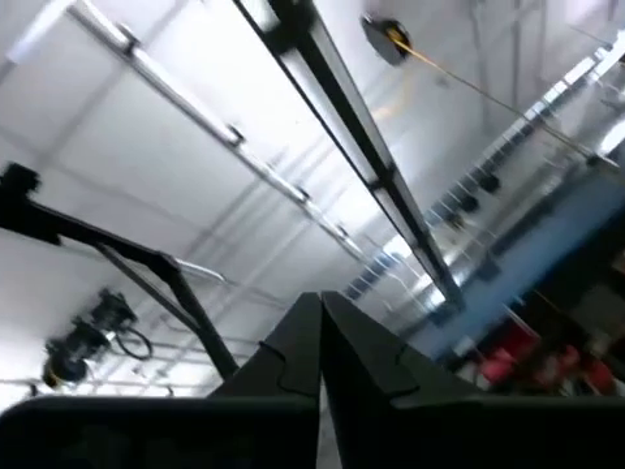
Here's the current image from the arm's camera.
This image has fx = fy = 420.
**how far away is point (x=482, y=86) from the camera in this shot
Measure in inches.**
It's about 131.6 in away.

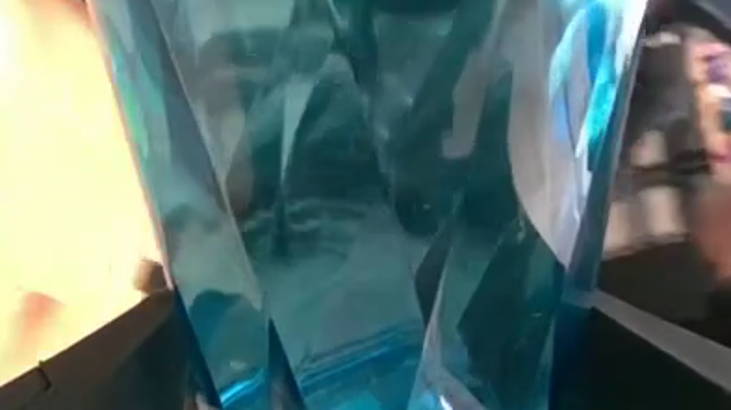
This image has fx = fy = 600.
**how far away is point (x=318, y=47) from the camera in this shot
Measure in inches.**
It's about 2.7 in away.

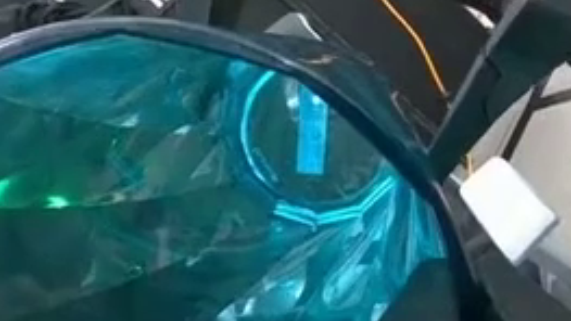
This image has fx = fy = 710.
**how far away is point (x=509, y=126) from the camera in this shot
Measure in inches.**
It's about 112.4 in away.

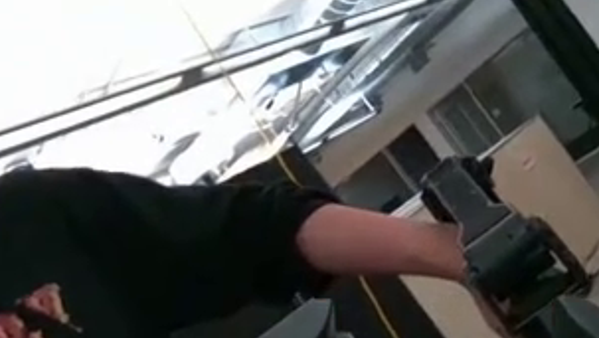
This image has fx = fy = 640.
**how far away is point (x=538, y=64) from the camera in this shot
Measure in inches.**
It's about 196.8 in away.

